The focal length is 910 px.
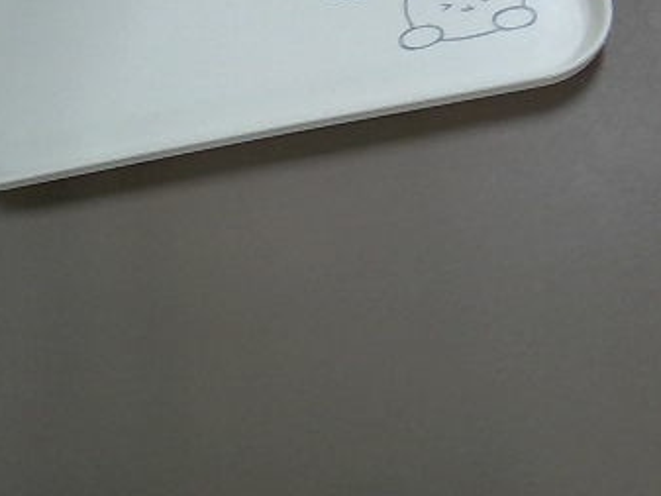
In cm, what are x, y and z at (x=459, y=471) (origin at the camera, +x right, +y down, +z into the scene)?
(4.6, 8.0, 32.8)

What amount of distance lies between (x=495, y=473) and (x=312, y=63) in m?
0.195

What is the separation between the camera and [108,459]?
1.147ft

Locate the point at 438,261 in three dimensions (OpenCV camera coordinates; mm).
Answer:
(43, 5, 362)

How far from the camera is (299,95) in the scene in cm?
40.2

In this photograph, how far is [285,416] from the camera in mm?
346

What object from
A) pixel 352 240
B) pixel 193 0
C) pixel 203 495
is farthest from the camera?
pixel 193 0

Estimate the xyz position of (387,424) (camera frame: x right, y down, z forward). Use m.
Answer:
(0.021, 0.066, 0.339)

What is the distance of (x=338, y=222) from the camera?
0.376 meters

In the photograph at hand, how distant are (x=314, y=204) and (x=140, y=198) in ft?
0.257

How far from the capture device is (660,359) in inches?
13.10

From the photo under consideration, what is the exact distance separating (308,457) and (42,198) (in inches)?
6.72

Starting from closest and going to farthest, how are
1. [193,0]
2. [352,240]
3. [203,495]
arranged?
[203,495] → [352,240] → [193,0]

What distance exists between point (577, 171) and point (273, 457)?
166 millimetres

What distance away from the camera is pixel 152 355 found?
14.35 inches

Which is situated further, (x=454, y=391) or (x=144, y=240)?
(x=144, y=240)

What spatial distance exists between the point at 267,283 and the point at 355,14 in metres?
0.135

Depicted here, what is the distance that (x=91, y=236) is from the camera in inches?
15.42

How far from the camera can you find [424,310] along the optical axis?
354mm

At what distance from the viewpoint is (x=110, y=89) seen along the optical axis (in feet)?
1.379

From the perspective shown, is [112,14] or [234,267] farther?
[112,14]

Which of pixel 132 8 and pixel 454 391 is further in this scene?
pixel 132 8

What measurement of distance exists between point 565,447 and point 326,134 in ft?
0.535
